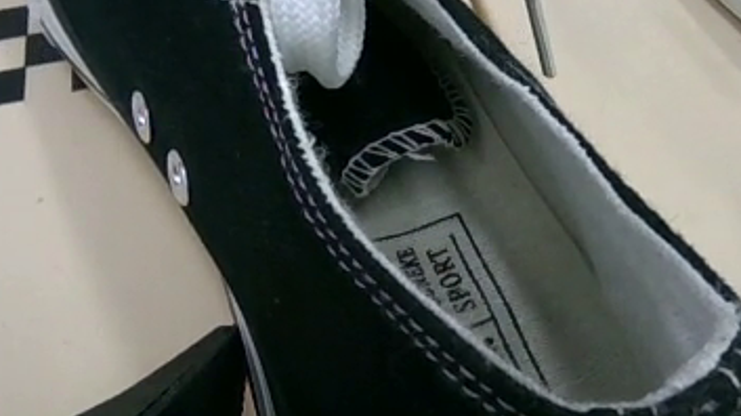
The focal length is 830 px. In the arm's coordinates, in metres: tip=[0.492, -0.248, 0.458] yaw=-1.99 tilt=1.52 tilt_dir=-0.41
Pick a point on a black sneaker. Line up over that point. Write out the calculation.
Black sneaker: pixel (372, 265)
Going straight down, the gripper lands at: (458, 377)
Error right in the picture ≈ -0.004 m
Error up in the picture ≈ -0.025 m (as if seen from straight overhead; perspective puts the point's pixel above the landing spot)
Picture right, in the arm's axes = (cos(yaw), sin(yaw)) = (cos(-1.99), sin(-1.99)) = (-0.407, -0.913)
Picture up, in the arm's axes = (-sin(yaw), cos(yaw)) = (0.913, -0.407)
Move = error right · picture right + error up · picture up = -0.004 · (-0.407, -0.913) + (-0.025) · (0.913, -0.407) = (-0.021, 0.014) m
New position = tip + move = (0.492, -0.248) + (-0.021, 0.014) = (0.471, -0.234) m
Length of the move = √((-0.021)² + 0.014²) = 0.025 m
Lined up to begin with (within 0.02 m)? 0.025 ≥ 0.02, so no
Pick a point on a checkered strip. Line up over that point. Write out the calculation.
Checkered strip: pixel (7, 53)
Going straight down, the gripper lands at: (458, 377)
Error right in the picture ≈ -0.121 m
Error up in the picture ≈ 0.098 m
Picture right, in the arm's axes = (cos(yaw), sin(yaw)) = (cos(-1.99), sin(-1.99)) = (-0.407, -0.913)
Picture up, in the arm's axes = (-sin(yaw), cos(yaw)) = (0.913, -0.407)
Move = error right · picture right + error up · picture up = -0.121 · (-0.407, -0.913) + 0.098 · (0.913, -0.407) = (0.139, 0.071) m
New position = tip + move = (0.492, -0.248) + (0.139, 0.071) = (0.631, -0.177) m
Length of the move = √(0.139² + 0.071²) = 0.156 m
Lined up to begin with (within 0.02 m)? 0.156 ≥ 0.02, so no
